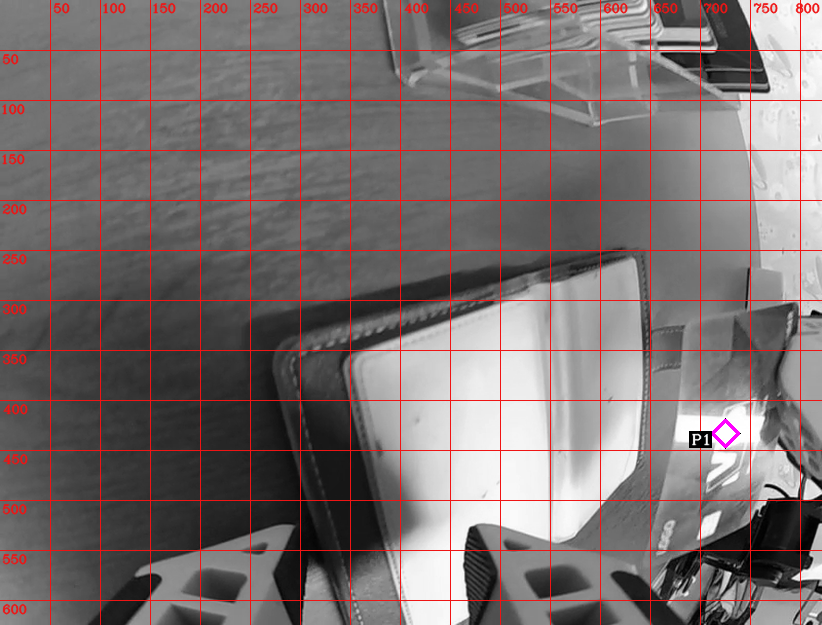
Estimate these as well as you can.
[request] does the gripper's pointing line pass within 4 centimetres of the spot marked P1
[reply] no
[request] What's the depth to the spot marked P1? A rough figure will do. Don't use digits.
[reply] ten centimetres
